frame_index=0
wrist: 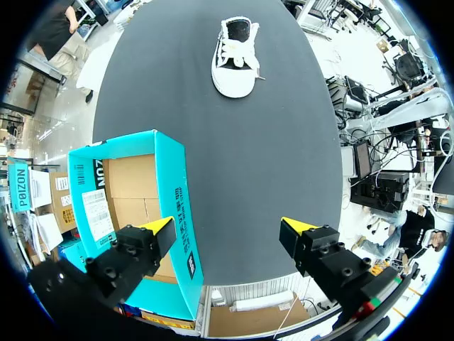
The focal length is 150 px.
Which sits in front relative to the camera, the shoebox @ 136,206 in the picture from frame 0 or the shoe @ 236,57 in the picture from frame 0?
the shoe
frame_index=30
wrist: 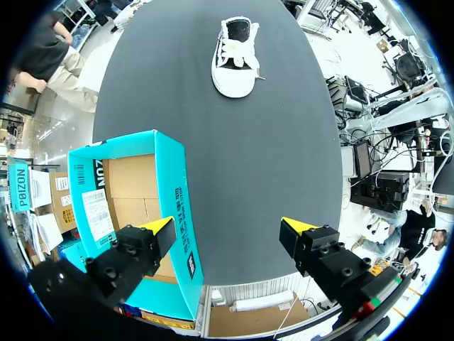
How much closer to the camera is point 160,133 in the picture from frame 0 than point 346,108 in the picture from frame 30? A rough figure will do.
68 cm
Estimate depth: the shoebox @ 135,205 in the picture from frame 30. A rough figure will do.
~31 cm
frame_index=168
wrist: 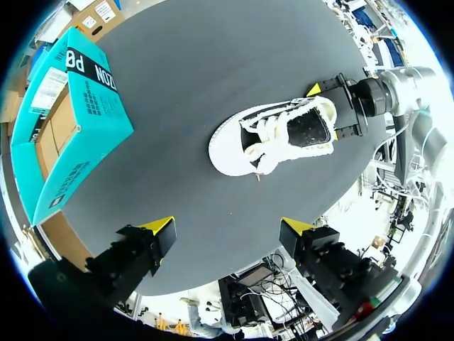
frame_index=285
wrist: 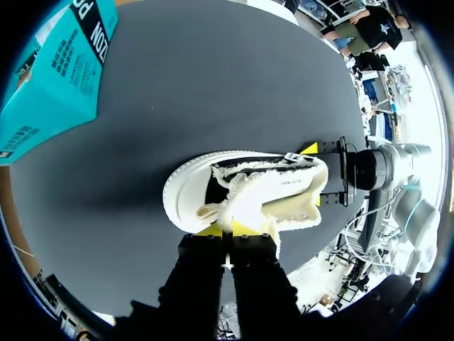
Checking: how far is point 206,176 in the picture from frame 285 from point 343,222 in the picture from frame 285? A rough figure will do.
~49 cm
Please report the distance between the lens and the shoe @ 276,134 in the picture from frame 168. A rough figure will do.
~19 cm
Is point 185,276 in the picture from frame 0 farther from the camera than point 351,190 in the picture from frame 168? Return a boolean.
false
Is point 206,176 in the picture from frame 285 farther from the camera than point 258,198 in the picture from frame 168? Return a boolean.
false
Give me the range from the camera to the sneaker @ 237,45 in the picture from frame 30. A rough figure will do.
~23 cm
